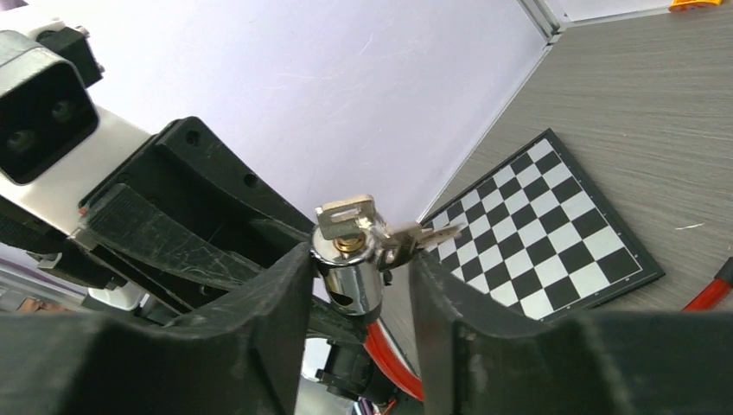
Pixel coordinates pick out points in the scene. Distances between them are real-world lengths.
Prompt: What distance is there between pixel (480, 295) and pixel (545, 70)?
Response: 79 cm

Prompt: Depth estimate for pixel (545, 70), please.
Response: 75 cm

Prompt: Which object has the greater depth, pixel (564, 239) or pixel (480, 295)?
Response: Pixel (564, 239)

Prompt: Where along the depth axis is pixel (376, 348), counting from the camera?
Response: 20 cm

